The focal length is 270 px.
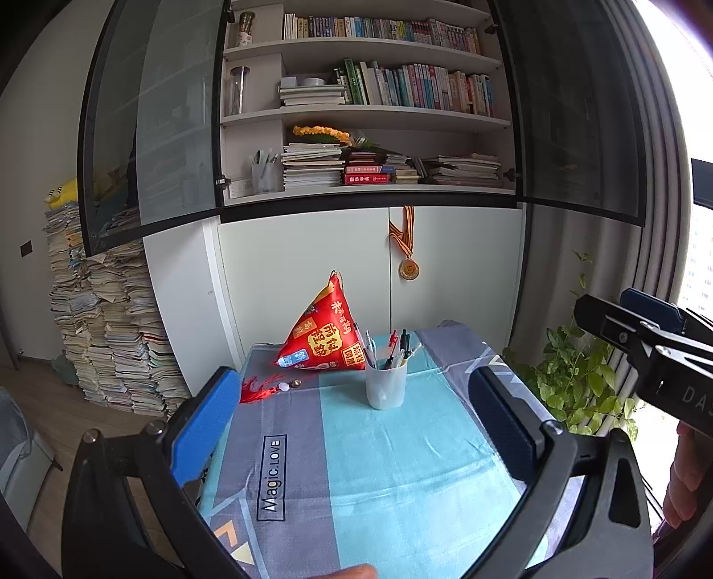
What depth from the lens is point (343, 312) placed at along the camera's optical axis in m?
0.54

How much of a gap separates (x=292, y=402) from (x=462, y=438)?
30.6cm

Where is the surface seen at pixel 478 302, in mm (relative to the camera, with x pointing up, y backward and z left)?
(-42, -945, -448)

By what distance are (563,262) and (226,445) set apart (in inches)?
42.01

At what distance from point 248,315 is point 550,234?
1097 mm

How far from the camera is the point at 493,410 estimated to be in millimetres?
83

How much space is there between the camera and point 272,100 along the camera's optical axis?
26.91 inches

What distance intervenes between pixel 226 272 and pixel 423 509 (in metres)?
0.79

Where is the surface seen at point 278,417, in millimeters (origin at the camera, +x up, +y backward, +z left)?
(-224, -430, 140)

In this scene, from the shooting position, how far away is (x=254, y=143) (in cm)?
73.2

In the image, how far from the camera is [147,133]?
35.3cm

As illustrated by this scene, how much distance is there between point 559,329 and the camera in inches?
24.88

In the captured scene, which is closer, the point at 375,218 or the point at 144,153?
the point at 144,153

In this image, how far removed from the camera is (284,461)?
342 millimetres

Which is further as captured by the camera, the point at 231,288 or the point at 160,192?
the point at 231,288

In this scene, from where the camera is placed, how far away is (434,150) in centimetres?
102.1

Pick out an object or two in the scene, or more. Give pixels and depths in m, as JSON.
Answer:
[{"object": "red tassel", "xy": [260, 394], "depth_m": 0.481}, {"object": "hanging medal", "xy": [408, 267], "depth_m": 0.840}, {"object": "green plant", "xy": [579, 379], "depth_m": 0.549}, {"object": "translucent white cup", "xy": [385, 386], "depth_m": 0.430}, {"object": "white cabinet", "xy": [311, 276], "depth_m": 0.821}, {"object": "red pyramid-shaped cushion", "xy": [323, 337], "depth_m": 0.509}]

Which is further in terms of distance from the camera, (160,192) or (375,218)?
(375,218)
